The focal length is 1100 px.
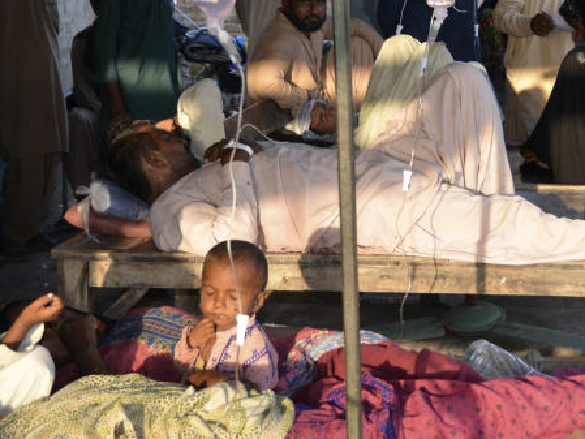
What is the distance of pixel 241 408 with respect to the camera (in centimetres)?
292

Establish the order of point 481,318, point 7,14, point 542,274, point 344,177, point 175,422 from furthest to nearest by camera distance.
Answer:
point 7,14
point 481,318
point 542,274
point 175,422
point 344,177

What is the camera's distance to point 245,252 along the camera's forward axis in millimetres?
3207

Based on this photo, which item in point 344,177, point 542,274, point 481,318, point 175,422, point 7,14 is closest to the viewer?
point 344,177

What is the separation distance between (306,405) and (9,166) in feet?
13.0

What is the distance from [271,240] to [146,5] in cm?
224

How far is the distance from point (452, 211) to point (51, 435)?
1.68 metres

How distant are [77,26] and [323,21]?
385 cm

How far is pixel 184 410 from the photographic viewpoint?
2.99 meters

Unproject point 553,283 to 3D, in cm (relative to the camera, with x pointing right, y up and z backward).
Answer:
(92, -23, -385)

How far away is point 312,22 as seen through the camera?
5.35 m

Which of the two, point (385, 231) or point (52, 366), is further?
point (385, 231)

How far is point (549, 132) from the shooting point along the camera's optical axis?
5.09 metres

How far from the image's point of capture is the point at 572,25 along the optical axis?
4995 millimetres

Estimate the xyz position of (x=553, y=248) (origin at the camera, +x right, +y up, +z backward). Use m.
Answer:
(0.93, -0.10, -3.89)

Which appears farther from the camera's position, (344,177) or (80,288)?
(80,288)

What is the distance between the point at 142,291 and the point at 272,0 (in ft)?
9.34

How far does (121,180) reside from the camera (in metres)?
4.44

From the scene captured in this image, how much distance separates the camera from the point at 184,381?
3510 millimetres

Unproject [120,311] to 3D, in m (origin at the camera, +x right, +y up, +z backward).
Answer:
(-0.66, -0.36, -4.39)

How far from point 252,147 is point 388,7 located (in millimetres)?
2549

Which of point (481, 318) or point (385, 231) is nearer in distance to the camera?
point (385, 231)

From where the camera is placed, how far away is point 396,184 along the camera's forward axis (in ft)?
13.4
